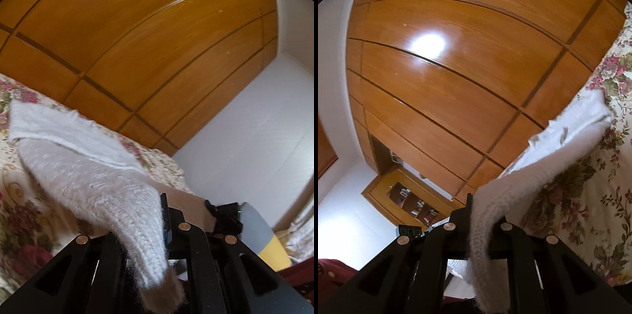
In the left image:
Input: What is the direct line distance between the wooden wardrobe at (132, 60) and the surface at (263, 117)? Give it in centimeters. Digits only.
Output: 127.3
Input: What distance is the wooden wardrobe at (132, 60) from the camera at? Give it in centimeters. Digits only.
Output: 56.4
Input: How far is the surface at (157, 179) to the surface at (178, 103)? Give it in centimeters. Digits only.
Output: 53.0
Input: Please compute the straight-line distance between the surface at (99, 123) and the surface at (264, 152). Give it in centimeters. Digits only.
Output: 132.4
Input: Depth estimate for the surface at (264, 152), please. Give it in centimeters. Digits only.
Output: 108.5
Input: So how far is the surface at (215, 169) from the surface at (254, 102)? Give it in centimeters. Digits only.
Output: 80.5
